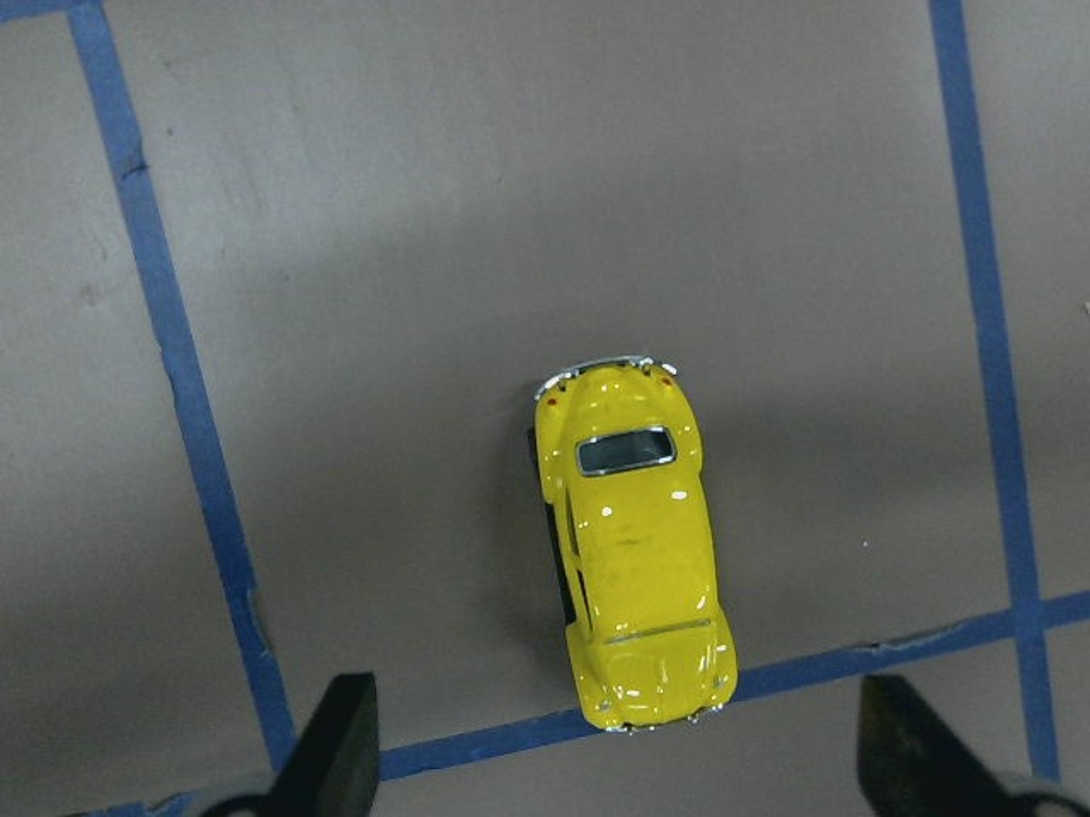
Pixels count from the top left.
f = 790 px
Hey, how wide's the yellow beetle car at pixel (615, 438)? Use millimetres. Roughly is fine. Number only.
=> 44
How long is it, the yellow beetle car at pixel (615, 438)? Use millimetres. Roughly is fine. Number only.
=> 105
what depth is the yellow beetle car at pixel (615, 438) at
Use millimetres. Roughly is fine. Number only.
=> 211
